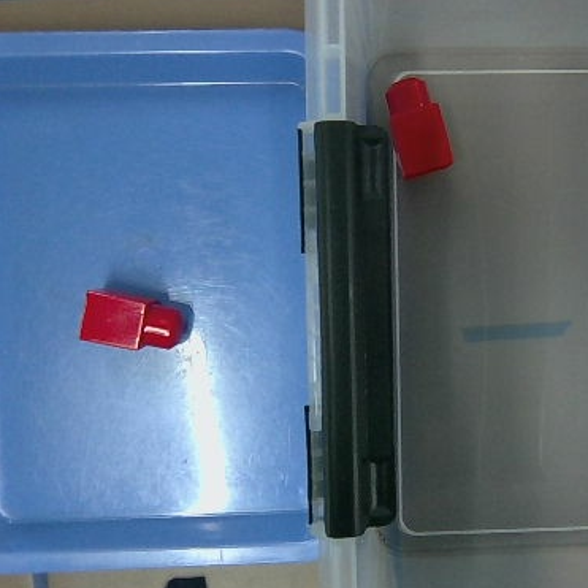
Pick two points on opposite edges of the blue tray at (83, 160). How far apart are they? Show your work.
True size ≈ 33.2 cm
Edge pixels: (104, 33), (116, 567)
Apparent size = sqrt((116 - 104)^2 + (567 - 33)^2) = 534 px
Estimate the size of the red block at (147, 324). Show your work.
True size ≈ 5.9 cm
Edge pixels: (84, 314), (183, 331)
Apparent size = sqrt((183 - 84)^2 + (331 - 314)^2) = 100 px
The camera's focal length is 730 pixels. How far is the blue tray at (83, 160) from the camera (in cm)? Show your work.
Depth = focal length * true size / apparent size = 730 * 33.2 / 534 = 45.4 cm
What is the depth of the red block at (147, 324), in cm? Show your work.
Depth = focal length * true size / apparent size = 730 * 5.9 / 100 = 43.1 cm
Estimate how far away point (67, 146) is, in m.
0.469
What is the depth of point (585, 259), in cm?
48.9
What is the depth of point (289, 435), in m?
0.491
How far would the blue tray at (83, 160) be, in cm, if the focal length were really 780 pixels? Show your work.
Depth = focal length * true size / apparent size = 780 * 33.2 / 534 = 48.5 cm
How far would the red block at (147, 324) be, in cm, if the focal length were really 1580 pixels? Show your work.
Depth = focal length * true size / apparent size = 1580 * 5.9 / 100 = 93.2 cm
